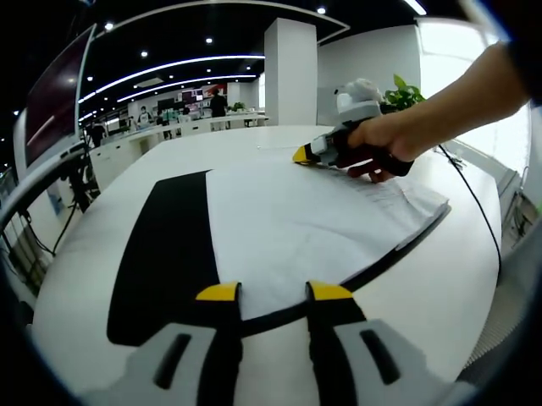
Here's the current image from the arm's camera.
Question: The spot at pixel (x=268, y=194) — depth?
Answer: 23.9cm

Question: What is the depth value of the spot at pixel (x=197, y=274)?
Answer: 13.0cm

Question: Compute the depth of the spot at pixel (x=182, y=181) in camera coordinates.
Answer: 30.4cm

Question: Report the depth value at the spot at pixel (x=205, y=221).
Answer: 19.6cm

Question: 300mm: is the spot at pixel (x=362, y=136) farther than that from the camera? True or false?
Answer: false

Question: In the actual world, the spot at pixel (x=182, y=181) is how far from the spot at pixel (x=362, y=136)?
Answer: 31.4cm

